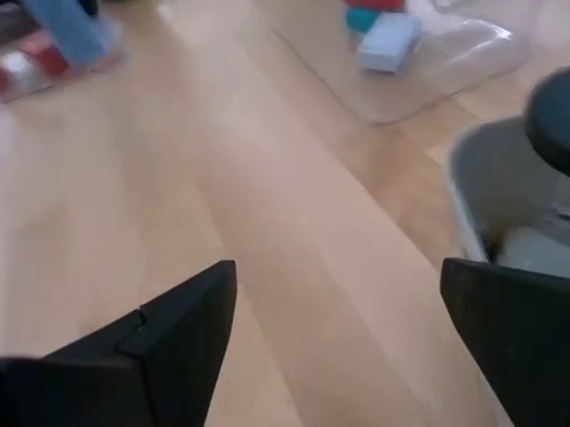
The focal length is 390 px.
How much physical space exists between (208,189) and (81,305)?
106mm

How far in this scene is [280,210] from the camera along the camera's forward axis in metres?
0.246

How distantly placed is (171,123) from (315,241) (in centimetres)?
18.5

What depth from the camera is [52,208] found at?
0.994 feet

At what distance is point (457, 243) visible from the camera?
0.648 ft

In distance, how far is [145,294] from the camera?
23.1cm

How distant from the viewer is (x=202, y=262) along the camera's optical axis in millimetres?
236

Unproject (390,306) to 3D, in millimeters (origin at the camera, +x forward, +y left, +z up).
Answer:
(189, -53, -46)

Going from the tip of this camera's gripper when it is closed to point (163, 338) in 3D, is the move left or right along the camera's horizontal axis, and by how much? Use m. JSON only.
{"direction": "left", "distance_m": 0.037}

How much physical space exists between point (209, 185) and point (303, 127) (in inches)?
3.23

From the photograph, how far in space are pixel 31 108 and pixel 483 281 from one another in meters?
0.472

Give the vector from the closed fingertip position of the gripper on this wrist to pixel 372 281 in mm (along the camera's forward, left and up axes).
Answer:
(92, -29, -17)

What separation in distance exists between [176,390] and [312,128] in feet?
0.787

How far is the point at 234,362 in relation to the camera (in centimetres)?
19.2

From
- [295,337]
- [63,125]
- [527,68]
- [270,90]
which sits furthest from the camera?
[63,125]

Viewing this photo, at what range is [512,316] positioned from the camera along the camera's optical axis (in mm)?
74

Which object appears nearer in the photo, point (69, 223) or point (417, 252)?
point (417, 252)

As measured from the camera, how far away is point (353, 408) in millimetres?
166

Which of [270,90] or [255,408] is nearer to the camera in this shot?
[255,408]

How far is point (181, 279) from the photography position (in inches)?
9.11

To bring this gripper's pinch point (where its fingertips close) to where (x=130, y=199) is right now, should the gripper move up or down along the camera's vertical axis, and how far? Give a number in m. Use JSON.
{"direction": "up", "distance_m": 0.028}

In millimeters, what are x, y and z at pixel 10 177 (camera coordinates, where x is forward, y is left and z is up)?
(345, 236, 31)

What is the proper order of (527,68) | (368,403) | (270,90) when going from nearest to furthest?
(368,403), (527,68), (270,90)

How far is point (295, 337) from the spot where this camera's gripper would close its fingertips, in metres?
0.095

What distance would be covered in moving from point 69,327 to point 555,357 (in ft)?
0.795

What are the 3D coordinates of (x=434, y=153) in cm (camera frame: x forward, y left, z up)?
(24.3, -9.6, 3.9)

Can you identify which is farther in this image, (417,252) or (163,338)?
(417,252)
